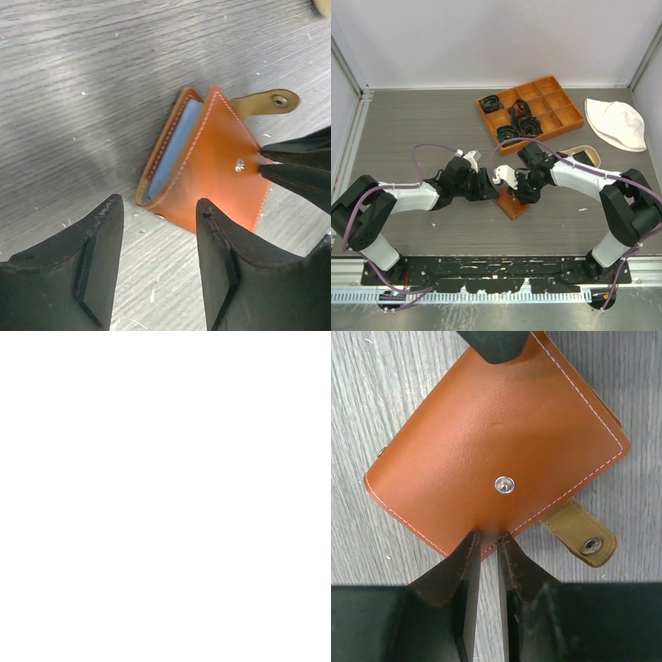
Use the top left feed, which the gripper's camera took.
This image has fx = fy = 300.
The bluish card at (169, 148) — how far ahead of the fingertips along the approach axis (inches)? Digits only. 1.2
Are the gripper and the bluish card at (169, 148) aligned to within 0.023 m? Yes.
